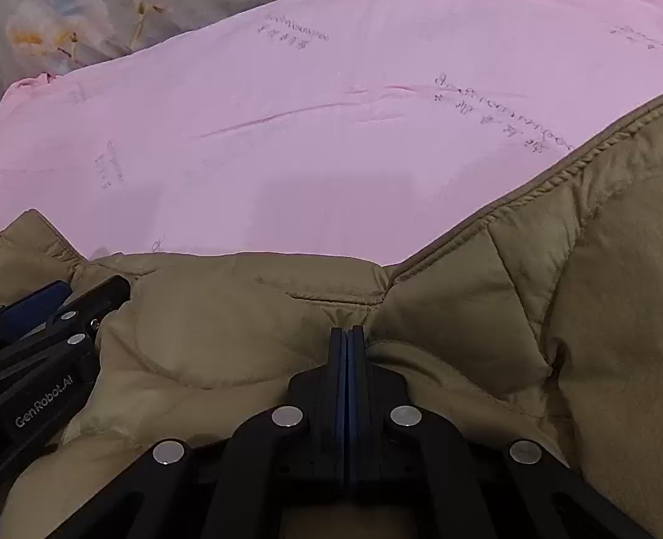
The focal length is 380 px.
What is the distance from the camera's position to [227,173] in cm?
25.6

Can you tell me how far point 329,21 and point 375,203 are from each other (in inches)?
9.31

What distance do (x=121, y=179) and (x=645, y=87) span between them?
0.441m

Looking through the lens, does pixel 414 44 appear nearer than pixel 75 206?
Yes

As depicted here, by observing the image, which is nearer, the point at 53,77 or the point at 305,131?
the point at 305,131

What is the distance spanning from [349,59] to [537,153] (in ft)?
0.582

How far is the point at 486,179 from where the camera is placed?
18.7 centimetres

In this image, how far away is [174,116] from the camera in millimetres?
322

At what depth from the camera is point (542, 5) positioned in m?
0.265

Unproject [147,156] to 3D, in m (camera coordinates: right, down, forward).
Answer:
(-0.167, -0.099, 0.306)

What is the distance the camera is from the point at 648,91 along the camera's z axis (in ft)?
0.585

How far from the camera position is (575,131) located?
18.4 centimetres

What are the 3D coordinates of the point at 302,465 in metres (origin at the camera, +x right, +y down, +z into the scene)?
(-0.006, 0.039, 0.070)

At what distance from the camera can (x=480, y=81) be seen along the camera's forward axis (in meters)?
0.228

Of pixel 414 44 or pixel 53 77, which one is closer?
pixel 414 44

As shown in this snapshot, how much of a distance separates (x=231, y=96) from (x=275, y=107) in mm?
58

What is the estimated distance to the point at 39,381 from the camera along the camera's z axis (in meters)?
0.106

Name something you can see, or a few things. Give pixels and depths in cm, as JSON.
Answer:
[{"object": "pink sheet", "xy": [349, 129], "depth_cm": 24.0}]
